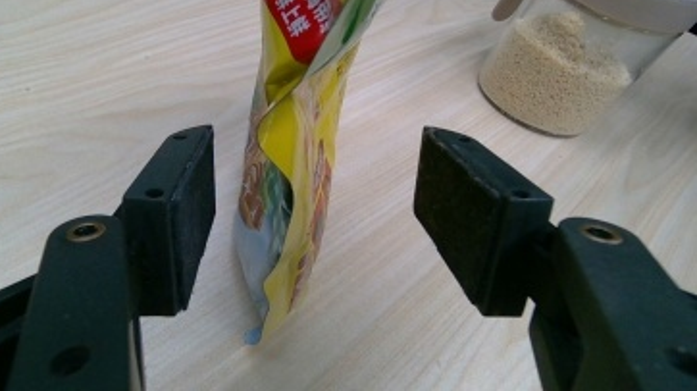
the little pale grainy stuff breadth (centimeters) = 7.3
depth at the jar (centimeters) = 21.2
